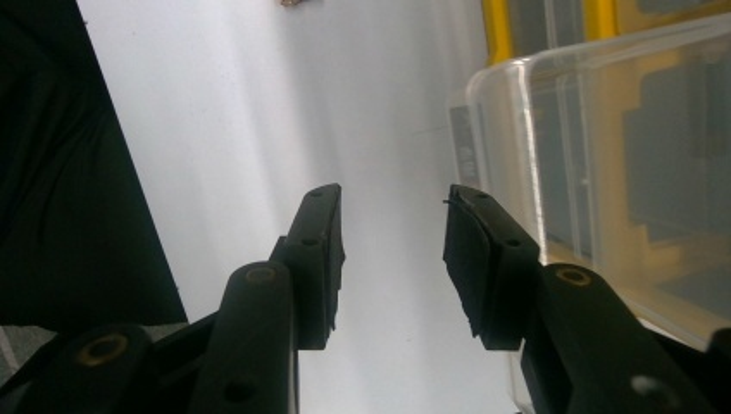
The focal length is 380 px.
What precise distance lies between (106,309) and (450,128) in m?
0.396

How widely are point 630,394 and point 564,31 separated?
198 millimetres

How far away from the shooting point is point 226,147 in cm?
28.2

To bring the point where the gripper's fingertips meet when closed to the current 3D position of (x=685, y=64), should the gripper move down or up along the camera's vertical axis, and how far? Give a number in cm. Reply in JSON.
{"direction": "up", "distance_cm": 7.7}

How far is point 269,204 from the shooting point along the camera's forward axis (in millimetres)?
294

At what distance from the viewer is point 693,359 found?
62 millimetres

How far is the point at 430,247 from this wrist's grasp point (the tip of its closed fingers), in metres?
0.212

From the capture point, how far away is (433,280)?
324mm

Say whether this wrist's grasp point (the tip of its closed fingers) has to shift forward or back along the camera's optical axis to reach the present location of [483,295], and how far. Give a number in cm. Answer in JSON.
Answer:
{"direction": "back", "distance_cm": 3.1}

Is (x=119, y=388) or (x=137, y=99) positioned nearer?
(x=119, y=388)

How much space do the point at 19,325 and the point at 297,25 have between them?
42.8cm

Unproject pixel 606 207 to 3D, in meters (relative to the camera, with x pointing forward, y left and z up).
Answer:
(0.199, -0.129, -0.001)

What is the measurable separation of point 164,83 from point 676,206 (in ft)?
1.084

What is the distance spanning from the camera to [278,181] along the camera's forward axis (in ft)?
0.957

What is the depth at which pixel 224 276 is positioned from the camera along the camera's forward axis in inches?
11.86

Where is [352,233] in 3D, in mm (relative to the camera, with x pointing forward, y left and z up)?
(307, 10, -22)

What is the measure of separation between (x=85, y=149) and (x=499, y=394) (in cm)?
46.0

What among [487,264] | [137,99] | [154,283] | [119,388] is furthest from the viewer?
[154,283]

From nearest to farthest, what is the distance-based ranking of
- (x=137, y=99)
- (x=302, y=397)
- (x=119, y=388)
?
1. (x=119, y=388)
2. (x=137, y=99)
3. (x=302, y=397)

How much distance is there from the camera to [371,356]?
1.085 feet

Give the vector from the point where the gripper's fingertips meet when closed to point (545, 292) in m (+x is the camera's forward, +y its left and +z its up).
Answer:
(-0.044, -0.024, -0.009)

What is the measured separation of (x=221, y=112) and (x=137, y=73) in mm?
62

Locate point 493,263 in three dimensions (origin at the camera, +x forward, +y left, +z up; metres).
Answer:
(0.080, -0.027, -0.012)

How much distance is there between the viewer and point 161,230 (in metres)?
0.288

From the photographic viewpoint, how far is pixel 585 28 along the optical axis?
0.181m

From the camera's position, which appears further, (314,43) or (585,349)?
(314,43)

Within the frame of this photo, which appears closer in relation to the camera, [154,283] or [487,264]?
[487,264]
